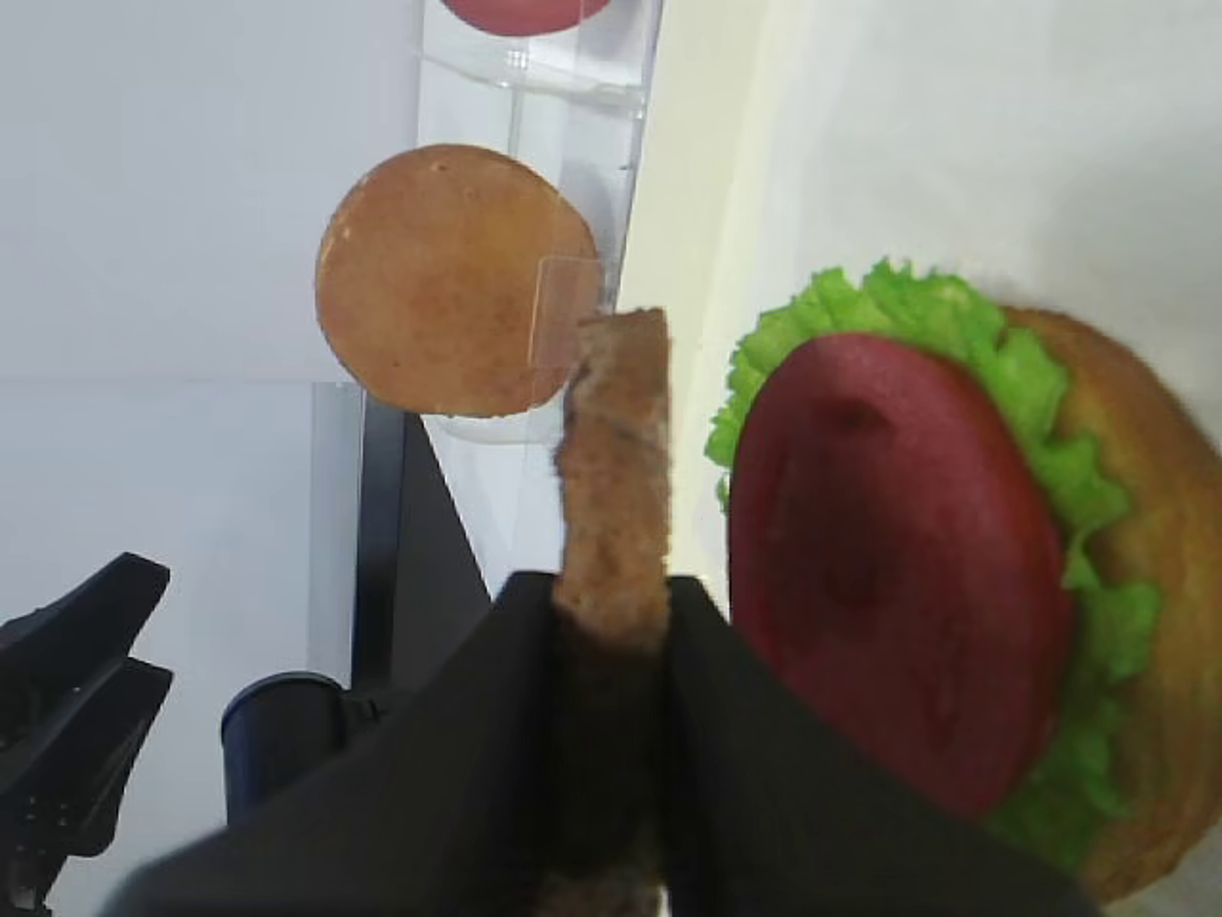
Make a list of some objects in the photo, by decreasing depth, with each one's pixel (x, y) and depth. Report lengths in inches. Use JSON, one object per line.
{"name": "clear plastic holder", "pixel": [569, 106], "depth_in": 14.6}
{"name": "round brown patty", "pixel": [453, 279], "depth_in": 12.3}
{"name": "red tomato slice", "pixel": [896, 560], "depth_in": 5.5}
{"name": "green lettuce leaf", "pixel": [1058, 809], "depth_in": 4.7}
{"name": "round brown patty", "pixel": [1169, 742], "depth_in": 4.4}

